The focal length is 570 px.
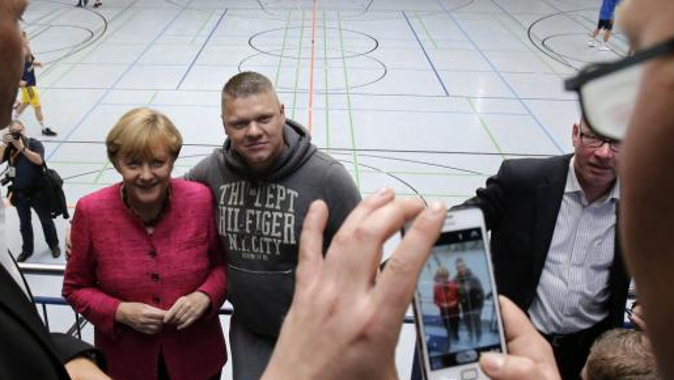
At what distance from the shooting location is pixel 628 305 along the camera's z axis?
5.09 meters

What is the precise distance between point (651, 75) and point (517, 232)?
280 cm

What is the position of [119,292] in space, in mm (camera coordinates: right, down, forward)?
(-1085, 513, 2805)

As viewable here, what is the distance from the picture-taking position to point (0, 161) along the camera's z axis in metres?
6.24

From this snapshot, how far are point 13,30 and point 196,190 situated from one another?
1639mm

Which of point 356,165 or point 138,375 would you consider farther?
point 356,165

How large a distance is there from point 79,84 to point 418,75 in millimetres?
8058

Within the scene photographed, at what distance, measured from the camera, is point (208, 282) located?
2.91 metres

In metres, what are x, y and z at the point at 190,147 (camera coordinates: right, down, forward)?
(-2.58, -0.75, 9.98)

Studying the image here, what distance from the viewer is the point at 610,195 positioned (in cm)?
317

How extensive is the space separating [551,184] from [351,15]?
18155 millimetres

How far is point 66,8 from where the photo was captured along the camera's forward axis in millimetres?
20170

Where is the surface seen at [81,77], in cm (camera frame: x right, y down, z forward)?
(-603, -264, 1339)

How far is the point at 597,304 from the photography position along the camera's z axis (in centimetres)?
321

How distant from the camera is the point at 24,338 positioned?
1314 mm

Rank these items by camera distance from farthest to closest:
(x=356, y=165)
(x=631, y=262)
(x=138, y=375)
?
(x=356, y=165) > (x=138, y=375) > (x=631, y=262)

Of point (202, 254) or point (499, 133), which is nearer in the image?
point (202, 254)

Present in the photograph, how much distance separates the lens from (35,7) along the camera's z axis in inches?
789

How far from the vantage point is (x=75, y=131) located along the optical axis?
34.7ft

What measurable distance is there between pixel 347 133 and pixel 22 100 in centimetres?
600

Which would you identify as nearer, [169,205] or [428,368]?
[428,368]

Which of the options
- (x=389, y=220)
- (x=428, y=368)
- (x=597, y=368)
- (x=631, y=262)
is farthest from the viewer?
(x=597, y=368)

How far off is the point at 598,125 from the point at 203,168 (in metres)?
2.73
